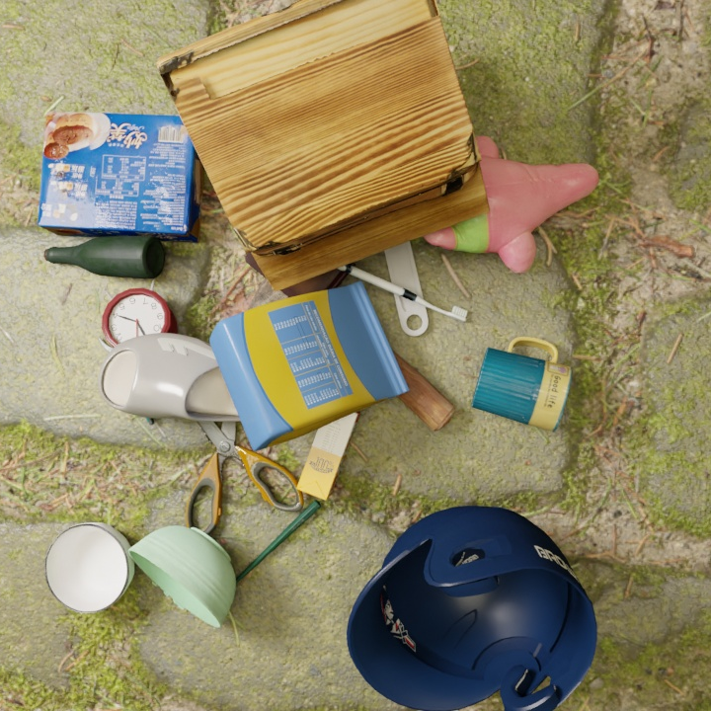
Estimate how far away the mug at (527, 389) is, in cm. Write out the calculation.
Endpoints: (481, 365), (569, 391)
True size ~ 11.4 cm
Size in pixels = sqrt((569 - 481)**2 + (391 - 365)**2) = 92 px
Focal length ~ 910 px
Distance = focal length * true size / size in pixels = 910 * 11.4 / 92 = 112.8 cm
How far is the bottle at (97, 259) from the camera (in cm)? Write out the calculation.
Endpoints: (44, 252), (165, 258)
True size ~ 16.2 cm
Size in pixels = sqrt((165 - 44)**2 + (258 - 252)**2) = 121 px
Distance = focal length * true size / size in pixels = 910 * 16.2 / 121 = 121.8 cm
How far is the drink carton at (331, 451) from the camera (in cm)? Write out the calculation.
Endpoints: (352, 413), (319, 500)
True size ~ 11.9 cm
Size in pixels = sqrt((352 - 319)**2 + (500 - 413)**2) = 93 px
Distance = focal length * true size / size in pixels = 910 * 11.9 / 93 = 116.4 cm
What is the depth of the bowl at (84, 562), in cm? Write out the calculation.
Endpoints: (89, 522), (89, 613)
True size ~ 11.9 cm
Size in pixels = 613 - 522 = 91 px
Distance = focal length * true size / size in pixels = 910 * 11.9 / 91 = 119.0 cm
